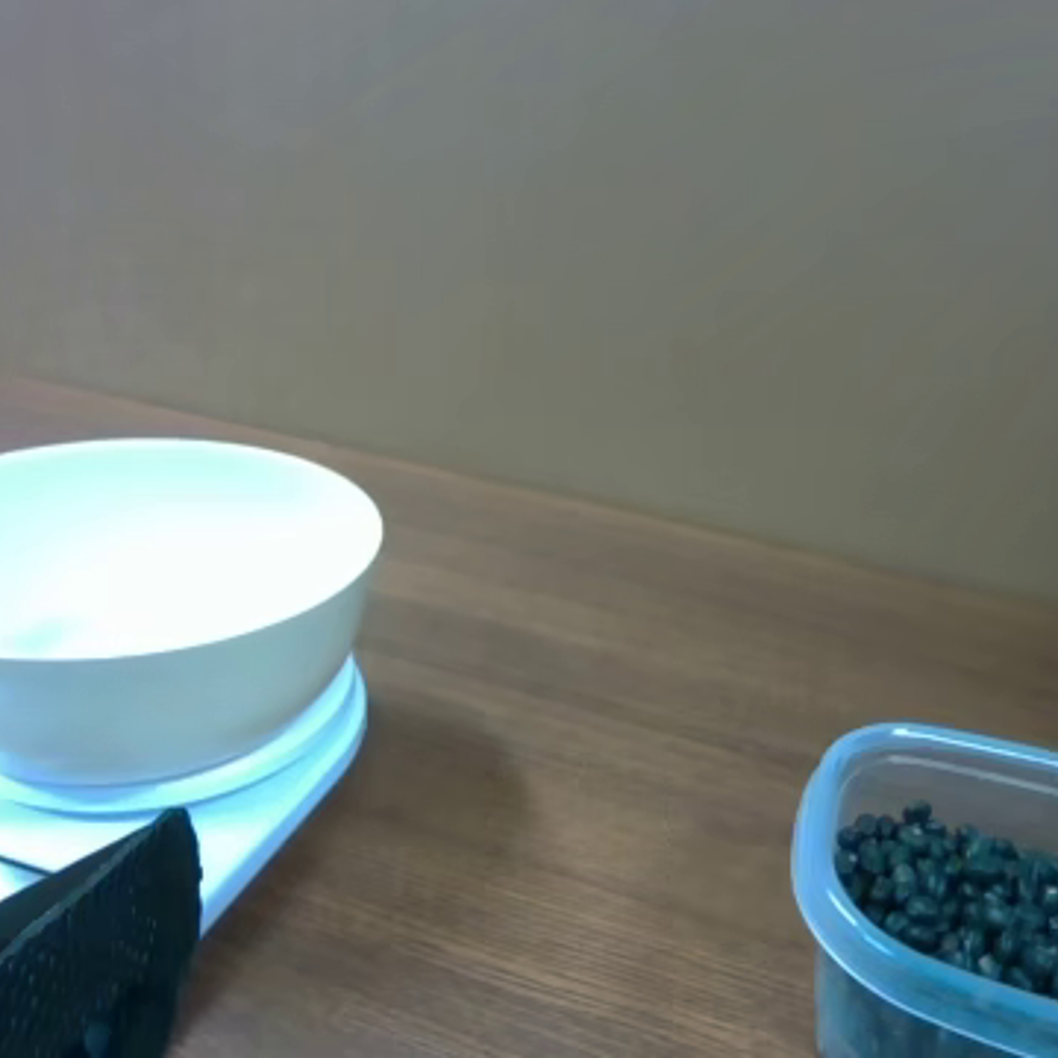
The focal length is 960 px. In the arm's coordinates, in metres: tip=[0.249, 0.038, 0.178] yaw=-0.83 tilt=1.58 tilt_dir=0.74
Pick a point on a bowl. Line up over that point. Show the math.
Bowl: at (95, 592)
Going straight down, the gripper lands: below the picture
Gap right in the picture ≈ -0.214 m
Gap up in the picture ≈ 0.267 m
Picture right, in the arm's axes = (cos(yaw), sin(yaw)) = (cos(-0.83), sin(-0.83)) = (0.675, -0.738)
Picture up, in the arm's axes = (-sin(yaw), cos(yaw)) = (0.738, 0.675)
Move = gap right × picture right + gap up × picture up = -0.214 × (0.675, -0.738) + 0.267 × (0.738, 0.675) = (0.053, 0.338) m
New position = tip + move = (0.249, 0.038) + (0.053, 0.338) = (0.302, 0.376) m
Distance to move = √(0.053² + 0.338²) = 0.342 m
Lined up to begin with (within 0.02 m)? 0.342 ≥ 0.02, so no
